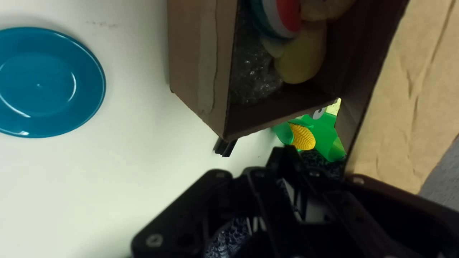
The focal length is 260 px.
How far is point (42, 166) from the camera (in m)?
0.270
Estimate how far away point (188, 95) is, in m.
0.252
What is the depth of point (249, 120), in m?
0.235
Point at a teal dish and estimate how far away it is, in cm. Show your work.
Location: (51, 72)
Edges: (52, 30), (52, 135)
Apparent span = 135 - 30 = 105 px
Actual span ≈ 9.5 cm
Depth = focal length · actual span / apparent span = 260 · 9.5 / 105 = 23.5 cm
